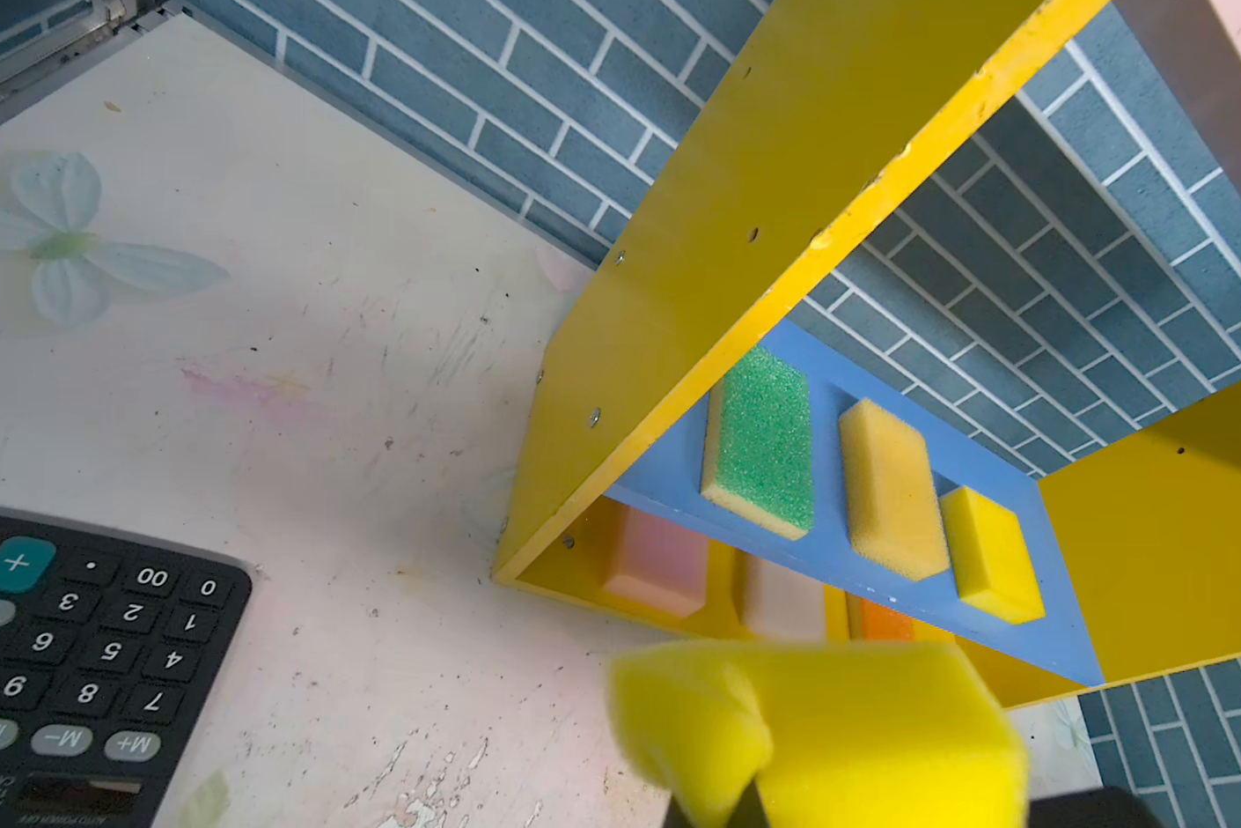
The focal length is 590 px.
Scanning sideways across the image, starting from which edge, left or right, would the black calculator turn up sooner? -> left
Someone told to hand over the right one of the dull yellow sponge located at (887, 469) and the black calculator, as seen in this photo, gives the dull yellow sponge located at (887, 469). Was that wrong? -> no
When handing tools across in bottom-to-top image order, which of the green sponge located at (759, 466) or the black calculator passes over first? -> the black calculator
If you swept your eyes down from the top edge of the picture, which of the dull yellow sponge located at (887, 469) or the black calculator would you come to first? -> the dull yellow sponge
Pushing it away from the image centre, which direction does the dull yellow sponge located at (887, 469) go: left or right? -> right
